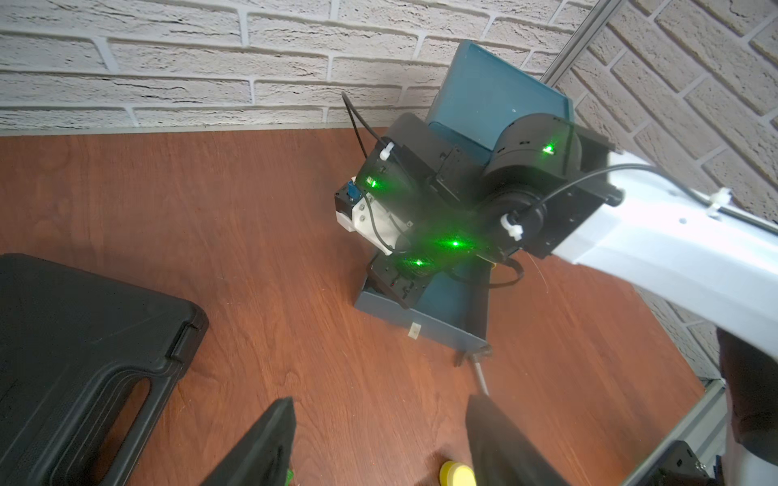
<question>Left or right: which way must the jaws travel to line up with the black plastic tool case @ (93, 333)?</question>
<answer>left</answer>
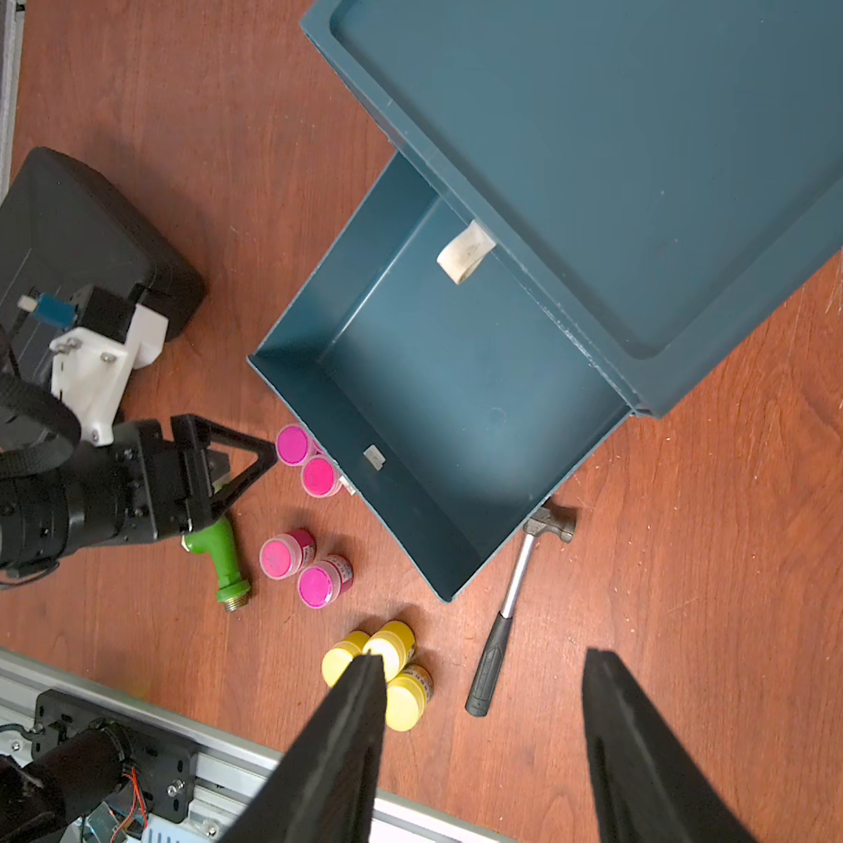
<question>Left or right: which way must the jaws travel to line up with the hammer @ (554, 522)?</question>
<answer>right</answer>
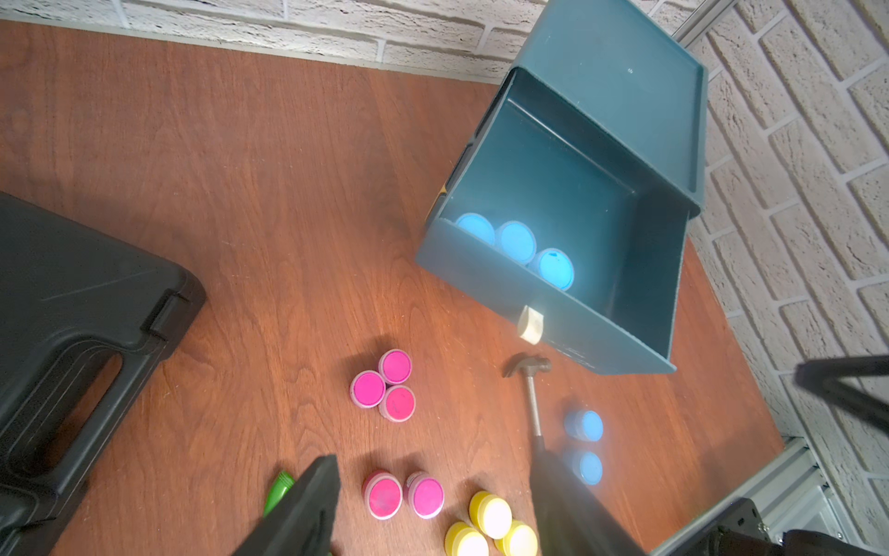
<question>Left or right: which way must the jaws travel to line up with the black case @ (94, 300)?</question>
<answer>left</answer>
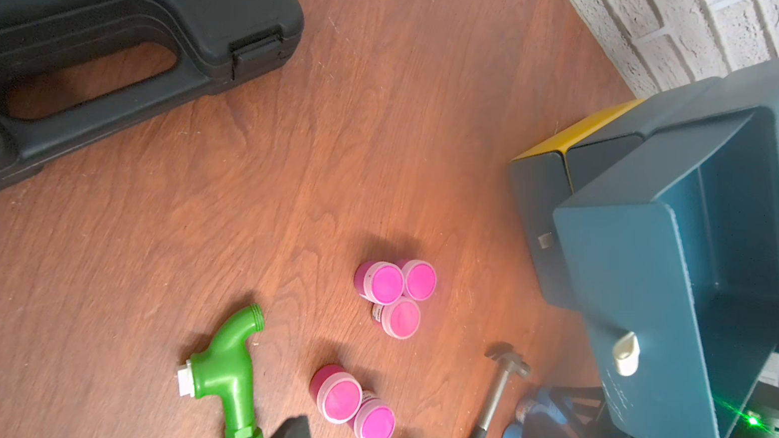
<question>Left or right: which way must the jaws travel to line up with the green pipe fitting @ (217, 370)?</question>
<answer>left</answer>
